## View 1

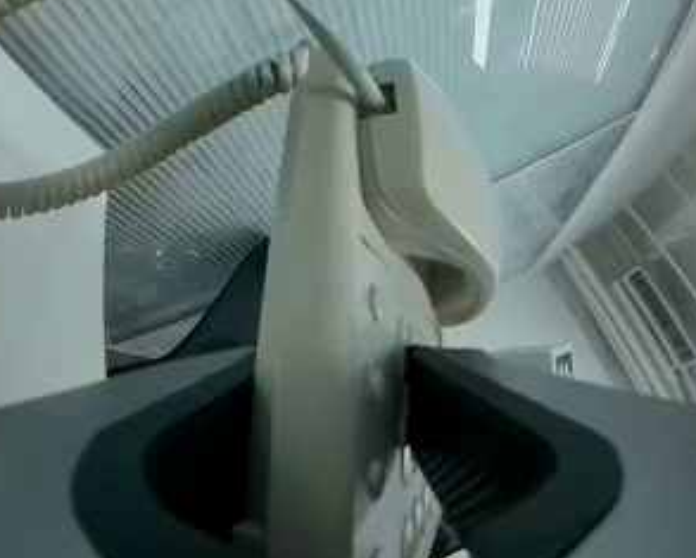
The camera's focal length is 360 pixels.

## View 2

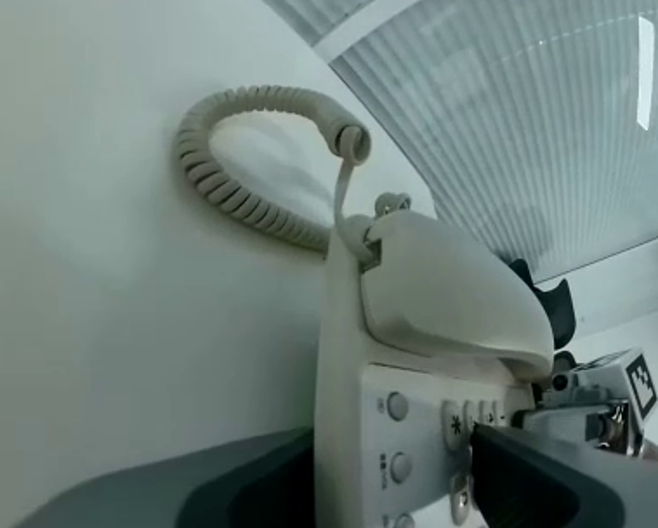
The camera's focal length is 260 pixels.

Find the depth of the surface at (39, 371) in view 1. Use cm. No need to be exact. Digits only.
29

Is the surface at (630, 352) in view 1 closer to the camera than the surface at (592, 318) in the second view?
no

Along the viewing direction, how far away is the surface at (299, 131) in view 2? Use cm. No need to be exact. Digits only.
22

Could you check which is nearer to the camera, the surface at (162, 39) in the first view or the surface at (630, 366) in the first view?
surface at (162, 39) in the first view

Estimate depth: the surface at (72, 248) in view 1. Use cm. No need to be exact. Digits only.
37

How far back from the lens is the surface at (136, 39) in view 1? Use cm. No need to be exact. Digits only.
38

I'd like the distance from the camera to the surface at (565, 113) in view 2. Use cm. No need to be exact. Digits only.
35

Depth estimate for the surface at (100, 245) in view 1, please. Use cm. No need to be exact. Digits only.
42

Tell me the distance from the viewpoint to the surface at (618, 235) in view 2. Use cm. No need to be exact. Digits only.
57

